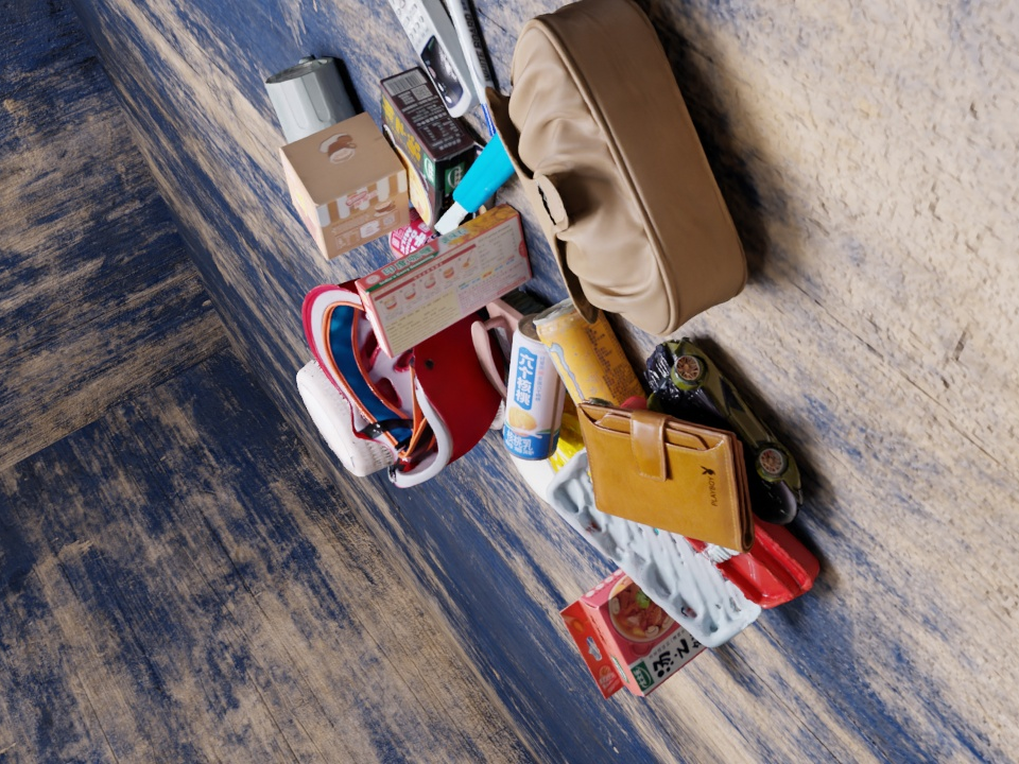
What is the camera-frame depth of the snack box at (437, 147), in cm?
89.7
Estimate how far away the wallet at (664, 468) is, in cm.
71.0
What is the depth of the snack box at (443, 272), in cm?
86.6
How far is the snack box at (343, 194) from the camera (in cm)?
93.0
